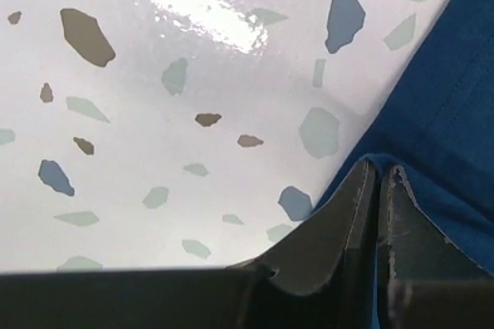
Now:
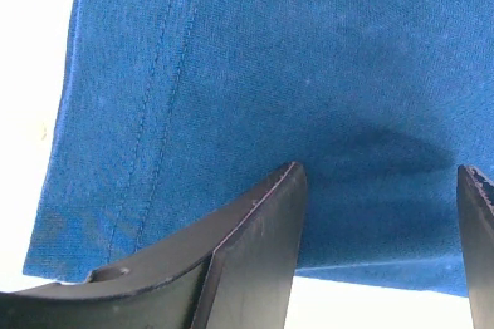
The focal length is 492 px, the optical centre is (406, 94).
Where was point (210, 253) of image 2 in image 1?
on the gripper
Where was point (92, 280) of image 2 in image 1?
on the gripper
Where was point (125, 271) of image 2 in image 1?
on the gripper
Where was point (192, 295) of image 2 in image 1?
on the gripper
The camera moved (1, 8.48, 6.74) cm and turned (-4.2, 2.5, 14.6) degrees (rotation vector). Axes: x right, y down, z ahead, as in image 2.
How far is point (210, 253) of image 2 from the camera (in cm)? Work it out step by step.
Match in image 1: it moves with the camera, so can't triangulate
Depth by eye ≈ 8.2 cm
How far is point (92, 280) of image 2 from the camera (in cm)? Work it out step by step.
Match in image 1: it moves with the camera, so can't triangulate
Depth by eye ≈ 6.9 cm
